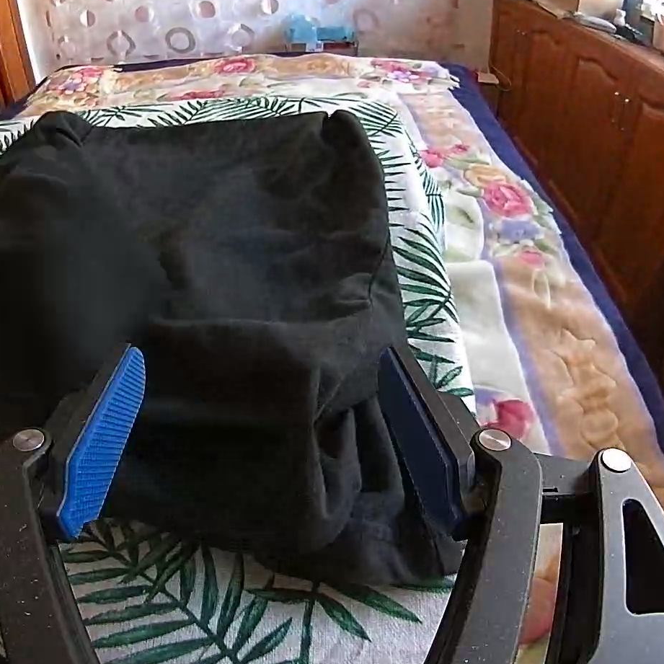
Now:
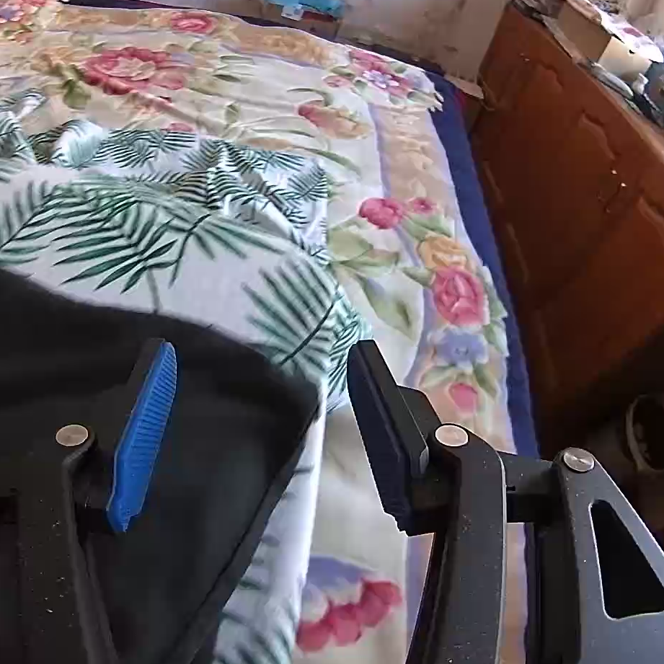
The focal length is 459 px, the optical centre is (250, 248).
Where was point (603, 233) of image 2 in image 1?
[621, 149]
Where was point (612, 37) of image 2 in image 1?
out of view
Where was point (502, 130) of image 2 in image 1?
[519, 100]
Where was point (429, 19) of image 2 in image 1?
[432, 25]
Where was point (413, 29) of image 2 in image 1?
[421, 38]
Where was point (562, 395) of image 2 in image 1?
[631, 301]
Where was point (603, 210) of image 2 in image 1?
[615, 129]
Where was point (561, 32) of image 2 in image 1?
out of view
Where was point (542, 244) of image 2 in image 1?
[577, 181]
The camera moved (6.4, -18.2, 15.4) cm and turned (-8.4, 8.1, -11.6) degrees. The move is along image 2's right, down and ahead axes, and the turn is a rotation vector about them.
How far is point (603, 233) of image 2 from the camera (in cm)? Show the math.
Same point in image 1: (621, 149)
Lens distortion: too large to triangulate
Estimated depth ≈ 87.7 cm
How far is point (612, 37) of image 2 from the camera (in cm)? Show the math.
Same point in image 1: out of view, so can't triangulate
Estimated depth ≈ 105.5 cm
